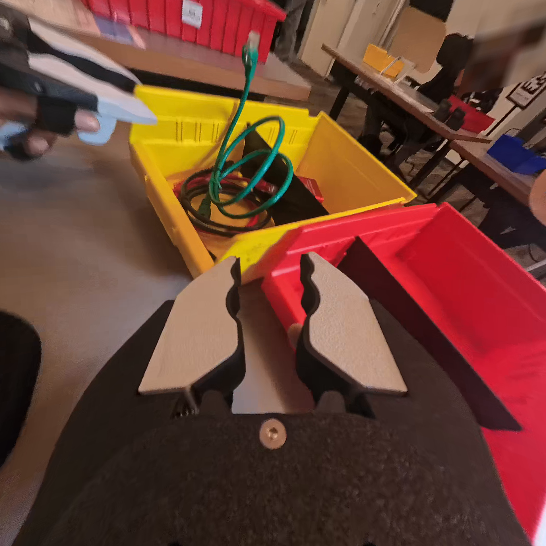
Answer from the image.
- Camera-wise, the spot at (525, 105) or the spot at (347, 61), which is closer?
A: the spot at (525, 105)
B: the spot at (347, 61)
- B
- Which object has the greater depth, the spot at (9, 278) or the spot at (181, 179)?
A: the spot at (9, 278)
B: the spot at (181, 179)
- B
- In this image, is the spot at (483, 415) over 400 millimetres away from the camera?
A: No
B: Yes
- A
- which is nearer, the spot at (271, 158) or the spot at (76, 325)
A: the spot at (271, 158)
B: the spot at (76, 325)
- B
